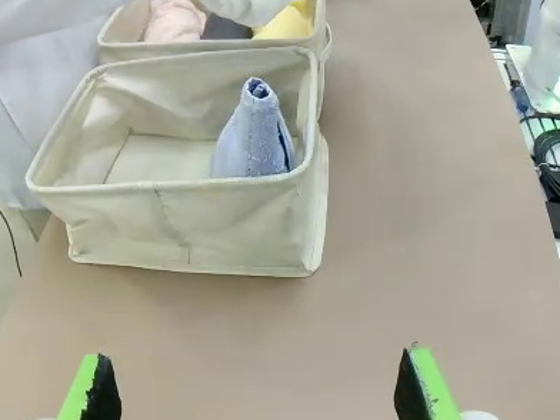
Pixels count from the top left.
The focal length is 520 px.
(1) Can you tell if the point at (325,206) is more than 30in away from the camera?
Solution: no
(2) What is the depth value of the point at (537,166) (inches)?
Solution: 31.4in
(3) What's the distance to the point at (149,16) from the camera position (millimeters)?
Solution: 757mm
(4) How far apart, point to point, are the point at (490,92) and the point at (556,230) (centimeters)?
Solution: 22.8cm
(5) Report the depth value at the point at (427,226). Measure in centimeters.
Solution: 55.5cm
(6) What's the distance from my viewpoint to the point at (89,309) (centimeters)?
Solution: 50.3cm
